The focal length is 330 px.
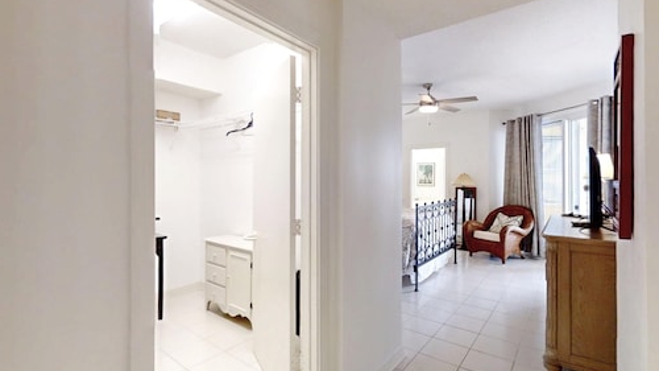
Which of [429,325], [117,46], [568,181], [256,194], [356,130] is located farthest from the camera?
[568,181]

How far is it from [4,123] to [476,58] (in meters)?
3.89

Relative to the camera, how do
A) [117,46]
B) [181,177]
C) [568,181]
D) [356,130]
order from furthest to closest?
1. [568,181]
2. [181,177]
3. [356,130]
4. [117,46]

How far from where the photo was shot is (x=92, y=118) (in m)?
0.96

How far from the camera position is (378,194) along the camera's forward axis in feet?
7.47

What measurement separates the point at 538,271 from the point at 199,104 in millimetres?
5295

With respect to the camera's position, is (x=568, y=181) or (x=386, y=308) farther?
(x=568, y=181)

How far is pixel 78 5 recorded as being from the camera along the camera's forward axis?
917 millimetres

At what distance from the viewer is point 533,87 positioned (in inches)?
185

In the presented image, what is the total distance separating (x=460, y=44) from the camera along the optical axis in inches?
125

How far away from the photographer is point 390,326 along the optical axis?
2443mm

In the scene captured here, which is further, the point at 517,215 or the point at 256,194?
the point at 517,215

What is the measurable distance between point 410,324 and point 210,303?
2.04 meters

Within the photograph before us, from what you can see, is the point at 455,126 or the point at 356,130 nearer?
the point at 356,130

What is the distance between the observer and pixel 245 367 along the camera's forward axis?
240cm

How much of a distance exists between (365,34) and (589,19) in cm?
198

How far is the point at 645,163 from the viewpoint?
101 centimetres

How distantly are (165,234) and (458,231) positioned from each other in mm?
5146

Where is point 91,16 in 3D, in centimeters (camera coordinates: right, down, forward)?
(-70, -49, 94)

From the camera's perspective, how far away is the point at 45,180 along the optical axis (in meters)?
0.88

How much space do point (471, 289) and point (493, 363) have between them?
173 cm

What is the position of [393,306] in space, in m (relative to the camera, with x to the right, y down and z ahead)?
(0.49, 0.92, 2.48)

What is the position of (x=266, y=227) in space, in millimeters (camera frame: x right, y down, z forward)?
(-425, 284, 2222)
